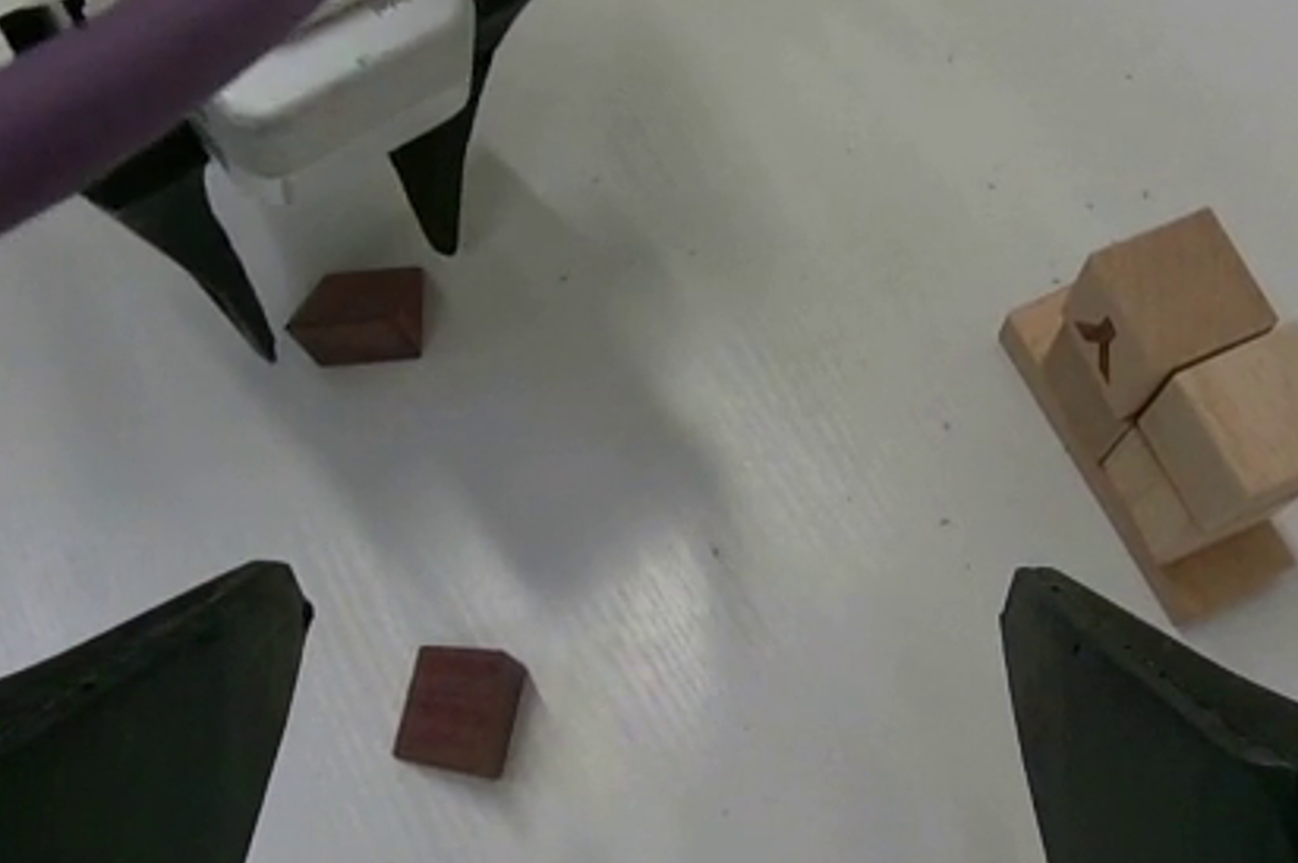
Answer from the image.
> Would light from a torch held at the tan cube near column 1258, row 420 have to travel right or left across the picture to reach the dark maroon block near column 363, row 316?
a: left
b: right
a
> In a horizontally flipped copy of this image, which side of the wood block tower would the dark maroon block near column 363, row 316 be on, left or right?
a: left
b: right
b
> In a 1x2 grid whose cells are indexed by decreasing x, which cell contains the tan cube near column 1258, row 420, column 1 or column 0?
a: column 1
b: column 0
b
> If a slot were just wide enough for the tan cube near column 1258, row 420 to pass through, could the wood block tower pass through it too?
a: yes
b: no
b
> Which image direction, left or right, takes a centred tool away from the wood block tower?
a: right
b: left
b
